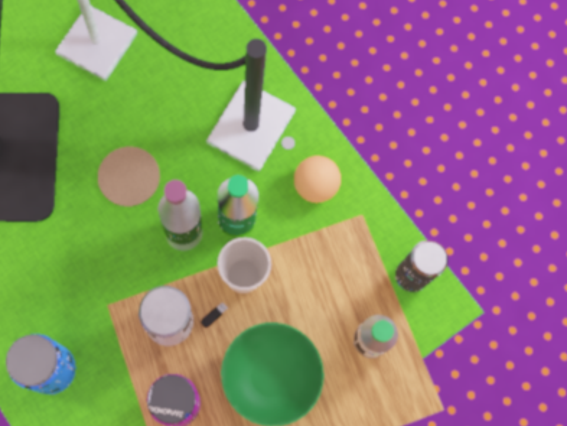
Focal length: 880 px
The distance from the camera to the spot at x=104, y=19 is 147 cm.
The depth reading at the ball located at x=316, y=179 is 136 cm.
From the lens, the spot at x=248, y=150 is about 142 cm away.
